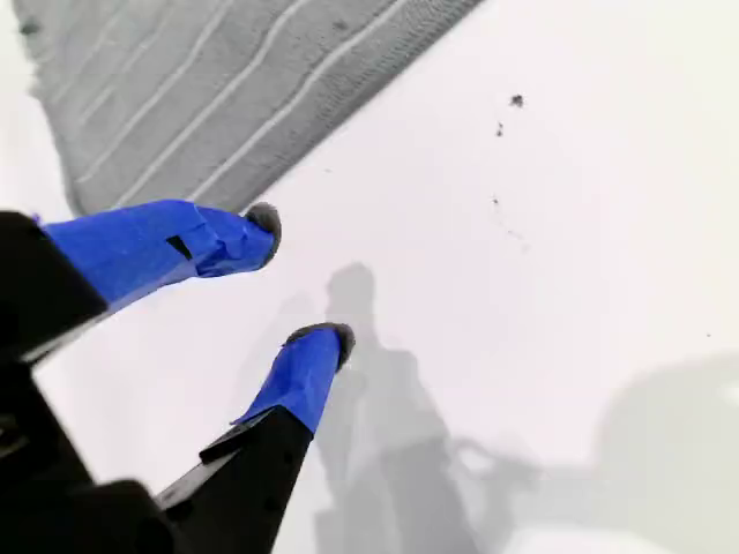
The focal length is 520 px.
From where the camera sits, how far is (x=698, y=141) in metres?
0.12

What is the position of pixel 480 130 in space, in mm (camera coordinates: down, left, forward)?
(-41, -30, 146)

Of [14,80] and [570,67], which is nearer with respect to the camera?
[570,67]

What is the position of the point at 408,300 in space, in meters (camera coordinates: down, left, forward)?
(0.007, -0.010, 0.154)

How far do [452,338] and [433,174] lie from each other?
48mm

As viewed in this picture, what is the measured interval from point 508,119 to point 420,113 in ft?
0.09

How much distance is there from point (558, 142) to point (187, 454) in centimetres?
16.3

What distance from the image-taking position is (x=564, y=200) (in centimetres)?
13.6

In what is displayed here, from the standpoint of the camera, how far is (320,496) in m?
0.17

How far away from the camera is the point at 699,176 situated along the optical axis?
0.12 metres

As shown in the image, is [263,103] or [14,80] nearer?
[263,103]

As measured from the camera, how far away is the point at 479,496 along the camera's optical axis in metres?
0.15

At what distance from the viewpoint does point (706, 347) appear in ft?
0.40

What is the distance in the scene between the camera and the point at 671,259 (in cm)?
12.5

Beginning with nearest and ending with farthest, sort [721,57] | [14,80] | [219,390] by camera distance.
[721,57] < [219,390] < [14,80]

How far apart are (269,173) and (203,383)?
3.10 inches

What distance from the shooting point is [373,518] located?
0.16 m

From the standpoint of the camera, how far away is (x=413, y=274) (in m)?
0.15

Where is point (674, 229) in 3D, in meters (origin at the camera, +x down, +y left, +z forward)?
(-0.011, -0.072, 0.125)

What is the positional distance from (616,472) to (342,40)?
0.15 meters

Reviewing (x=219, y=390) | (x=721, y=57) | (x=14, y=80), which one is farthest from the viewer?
(x=14, y=80)

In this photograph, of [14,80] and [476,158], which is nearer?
[476,158]

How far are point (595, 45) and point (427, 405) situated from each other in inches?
4.20
